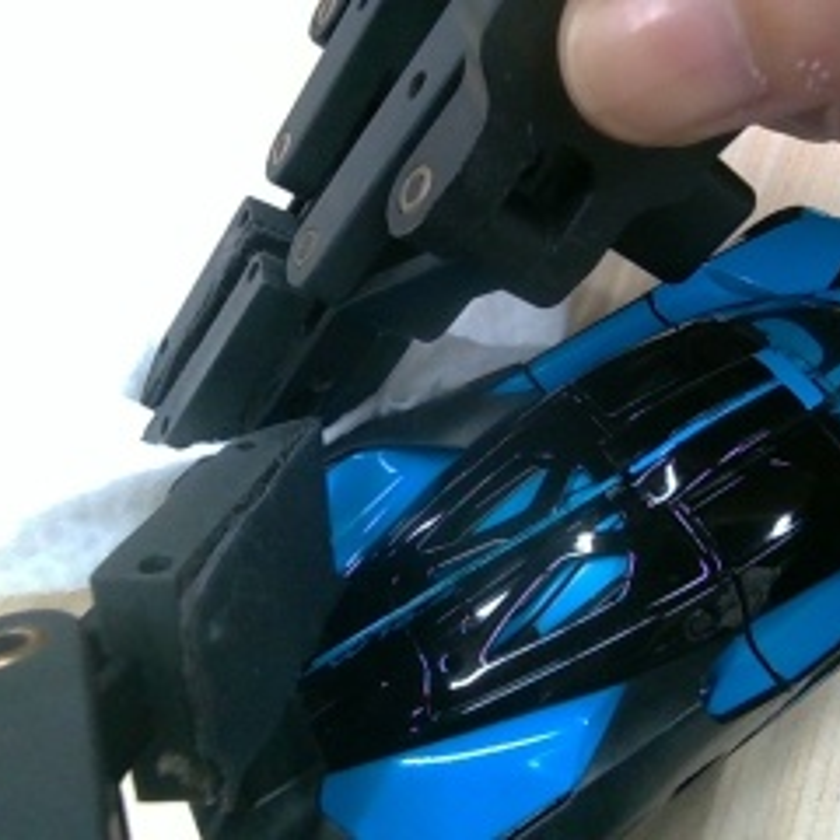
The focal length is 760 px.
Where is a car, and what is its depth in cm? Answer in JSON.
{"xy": [600, 516], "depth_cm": 9.0}
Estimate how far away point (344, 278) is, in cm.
8.6
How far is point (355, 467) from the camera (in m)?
0.101
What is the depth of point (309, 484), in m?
0.075
